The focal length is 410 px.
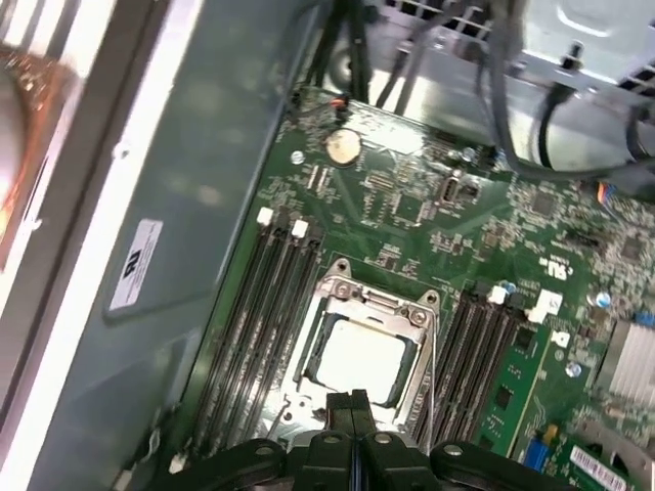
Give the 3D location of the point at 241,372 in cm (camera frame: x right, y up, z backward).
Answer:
(-4.9, -7.2, -23.8)

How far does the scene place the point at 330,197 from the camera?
240mm

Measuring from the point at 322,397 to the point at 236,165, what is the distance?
0.137 metres

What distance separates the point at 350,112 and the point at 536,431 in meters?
0.217

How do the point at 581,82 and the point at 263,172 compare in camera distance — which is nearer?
the point at 581,82

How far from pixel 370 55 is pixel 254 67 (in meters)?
0.113

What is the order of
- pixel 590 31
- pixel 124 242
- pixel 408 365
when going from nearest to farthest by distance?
pixel 124 242 → pixel 590 31 → pixel 408 365

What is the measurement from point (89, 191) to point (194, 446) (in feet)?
0.637

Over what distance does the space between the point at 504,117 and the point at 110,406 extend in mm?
209

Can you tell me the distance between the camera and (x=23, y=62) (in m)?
0.259

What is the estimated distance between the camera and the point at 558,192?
238 millimetres

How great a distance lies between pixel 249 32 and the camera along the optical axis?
0.510 feet

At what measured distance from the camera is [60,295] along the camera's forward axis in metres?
0.090

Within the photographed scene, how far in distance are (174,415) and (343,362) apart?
10.6 cm

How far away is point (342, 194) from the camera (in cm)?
24.0

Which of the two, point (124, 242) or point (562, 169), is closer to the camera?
point (124, 242)

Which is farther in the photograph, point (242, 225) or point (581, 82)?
point (242, 225)

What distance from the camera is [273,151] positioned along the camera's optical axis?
24.2cm

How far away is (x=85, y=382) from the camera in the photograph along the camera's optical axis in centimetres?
12.3

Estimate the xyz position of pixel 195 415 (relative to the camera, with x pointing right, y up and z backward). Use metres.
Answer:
(-0.076, -0.098, -0.238)

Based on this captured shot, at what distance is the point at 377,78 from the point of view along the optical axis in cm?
25.8

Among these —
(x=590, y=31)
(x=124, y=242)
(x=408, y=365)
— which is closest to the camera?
(x=124, y=242)

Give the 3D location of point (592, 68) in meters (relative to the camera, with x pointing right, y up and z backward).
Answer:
(0.105, 0.072, -0.158)
